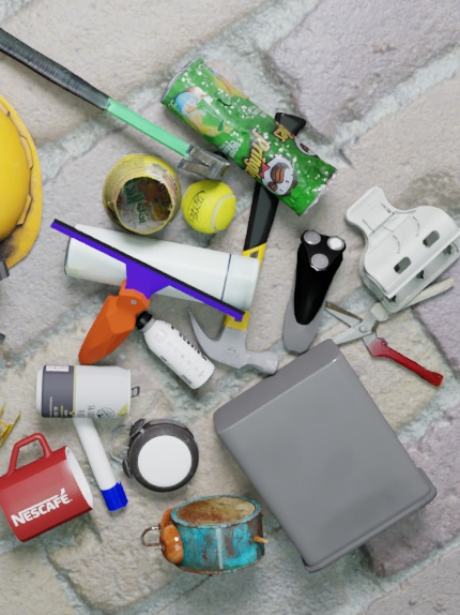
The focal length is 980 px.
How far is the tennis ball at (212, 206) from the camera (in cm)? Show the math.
Opposite edges: (181, 206), (236, 206)
Actual span across the view ≈ 6.7 cm
Span in the image = 236 - 181 = 55 px
Distance = focal length * actual span / span in the image = 980 * 6.7 / 55 = 119.4 cm
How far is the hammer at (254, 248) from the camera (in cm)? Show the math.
Opposite edges: (277, 112), (248, 367)
Actual span across the view ≈ 31.9 cm
Span in the image = sqrt((277 - 248)^2 + (367 - 112)^2) = 257 px
Distance = focal length * actual span / span in the image = 980 * 31.9 / 257 = 121.6 cm
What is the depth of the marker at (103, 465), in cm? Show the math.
Opposite edges: (80, 417), (119, 510)
Actual span across the view ≈ 12.9 cm
Span in the image = sqrt((119 - 80)^2 + (510 - 417)^2) = 101 px
Distance = focal length * actual span / span in the image = 980 * 12.9 / 101 = 125.2 cm
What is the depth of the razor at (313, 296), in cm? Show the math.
Opposite edges: (324, 234), (294, 354)
Actual span across the view ≈ 15.5 cm
Span in the image = sqrt((324 - 294)^2 + (354 - 234)^2) = 124 px
Distance = focal length * actual span / span in the image = 980 * 15.5 / 124 = 122.5 cm
